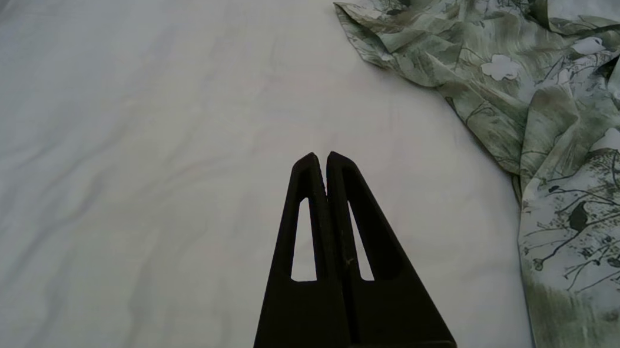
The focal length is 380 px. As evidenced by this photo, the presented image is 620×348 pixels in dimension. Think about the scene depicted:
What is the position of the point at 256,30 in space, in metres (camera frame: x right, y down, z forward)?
(-0.061, -0.162, 0.434)

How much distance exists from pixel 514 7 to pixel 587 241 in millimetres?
340

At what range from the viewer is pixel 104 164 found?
1.087 ft

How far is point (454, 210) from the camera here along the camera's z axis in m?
0.338

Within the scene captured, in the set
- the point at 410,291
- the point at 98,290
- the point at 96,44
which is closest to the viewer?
the point at 410,291

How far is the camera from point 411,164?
1.185 feet

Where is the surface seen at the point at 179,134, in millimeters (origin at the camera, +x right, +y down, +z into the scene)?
(-123, -37, 355)

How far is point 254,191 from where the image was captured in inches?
13.10

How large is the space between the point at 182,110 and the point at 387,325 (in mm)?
341

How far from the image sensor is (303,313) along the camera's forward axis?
7.4 centimetres

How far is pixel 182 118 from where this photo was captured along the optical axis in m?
0.365

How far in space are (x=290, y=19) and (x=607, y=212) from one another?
14.08 inches

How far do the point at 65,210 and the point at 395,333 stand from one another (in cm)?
32.2

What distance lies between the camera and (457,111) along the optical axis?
401 mm

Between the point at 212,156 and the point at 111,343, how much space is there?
170 mm

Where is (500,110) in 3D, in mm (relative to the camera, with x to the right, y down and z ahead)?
(184, -62, 383)

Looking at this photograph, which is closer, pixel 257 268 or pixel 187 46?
pixel 257 268

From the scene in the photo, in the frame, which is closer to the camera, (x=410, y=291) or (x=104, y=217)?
(x=410, y=291)

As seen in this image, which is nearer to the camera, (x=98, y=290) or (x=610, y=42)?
(x=98, y=290)

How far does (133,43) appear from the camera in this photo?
0.407 meters

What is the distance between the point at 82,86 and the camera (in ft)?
1.218

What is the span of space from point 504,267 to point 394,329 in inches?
11.14

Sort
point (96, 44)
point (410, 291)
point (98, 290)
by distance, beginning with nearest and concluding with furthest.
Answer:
point (410, 291) < point (98, 290) < point (96, 44)
